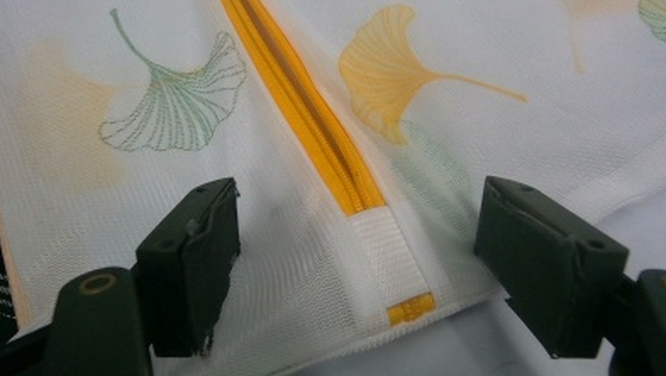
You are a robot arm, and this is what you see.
the depth at the spot at (327,202)?

about 3.5 in

Please tell me the depth of the spot at (465,188) as seen from the camera.

about 3.8 in

Now find how far the spot at (465,188) is from the spot at (546,132).

about 1.2 in

Can you tell if the spot at (602,156) is more than 7.5 in away from the camera? Answer yes or no.

no

depth from camera for the spot at (546,132)

about 4.1 in

Estimate the camera's range to the spot at (124,78).

about 4.2 in

